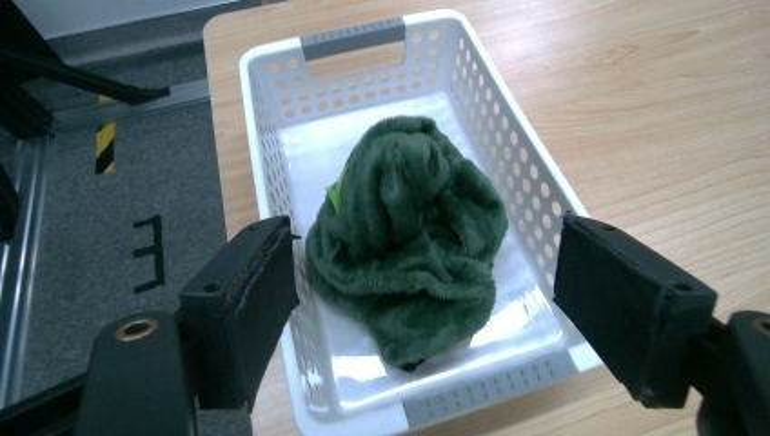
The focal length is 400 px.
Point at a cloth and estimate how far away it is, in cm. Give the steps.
Position in the image: (405, 237)
Edge pixels: (342, 173), (485, 320)
Size in the image = sqrt((485 - 342)**2 + (320 - 173)**2) = 205 px
Actual size ~ 11.7 cm
Depth = focal length * actual size / size in the image = 400 * 11.7 / 205 = 22.8 cm
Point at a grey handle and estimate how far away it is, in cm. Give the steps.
Position in the image: (333, 42)
Edge pixels: (304, 49), (404, 27)
Size in the image = sqrt((404 - 304)**2 + (49 - 27)**2) = 102 px
Actual size ~ 7.7 cm
Depth = focal length * actual size / size in the image = 400 * 7.7 / 102 = 30.2 cm
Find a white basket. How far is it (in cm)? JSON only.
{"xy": [311, 115], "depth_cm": 34.2}
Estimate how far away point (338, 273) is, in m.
0.220
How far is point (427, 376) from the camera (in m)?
0.245
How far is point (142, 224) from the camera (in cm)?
99.8
